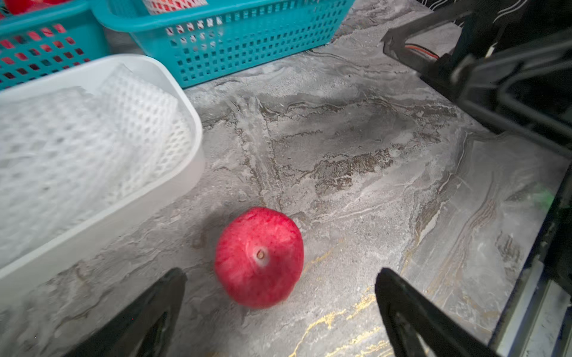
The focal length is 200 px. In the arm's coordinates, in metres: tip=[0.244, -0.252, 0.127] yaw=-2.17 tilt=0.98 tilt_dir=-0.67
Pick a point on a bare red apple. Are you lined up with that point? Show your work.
Bare red apple: at (259, 256)
Where the gripper would land if it went straight down: (275, 283)
Offset right in the picture ≈ -0.011 m
Offset up in the picture ≈ 0.016 m
Picture right, in the arm's axes = (cos(yaw), sin(yaw)) = (cos(-2.17), sin(-2.17)) = (-0.564, -0.826)
Picture up, in the arm's axes = (-sin(yaw), cos(yaw)) = (0.826, -0.564)
Move = offset right × picture right + offset up × picture up = -0.011 × (-0.564, -0.826) + 0.016 × (0.826, -0.564) = (0.019, 0.000) m
Target = tip + move = (0.244, -0.252) + (0.019, 0.000) = (0.263, -0.252) m
Length of the move = √(0.019² + 0.000²) = 0.019 m
Lined up (within 0.02 m)? 0.019 < 0.02, so yes
